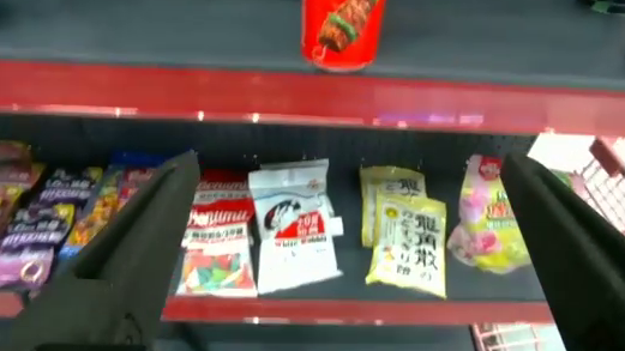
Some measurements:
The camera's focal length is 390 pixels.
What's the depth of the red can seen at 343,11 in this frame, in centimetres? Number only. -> 29.0
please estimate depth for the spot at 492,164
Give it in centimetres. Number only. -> 59.8
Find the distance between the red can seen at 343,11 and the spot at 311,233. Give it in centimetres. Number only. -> 43.7
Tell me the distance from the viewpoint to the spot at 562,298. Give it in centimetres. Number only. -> 9.2
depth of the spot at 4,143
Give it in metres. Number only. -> 0.784
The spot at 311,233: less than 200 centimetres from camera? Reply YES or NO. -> YES
